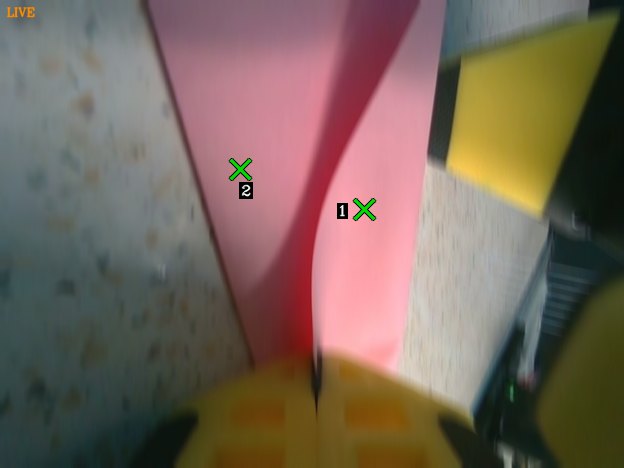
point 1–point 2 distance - 4 centimeters.
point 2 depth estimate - 7 centimeters.
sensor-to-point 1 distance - 10 centimeters.
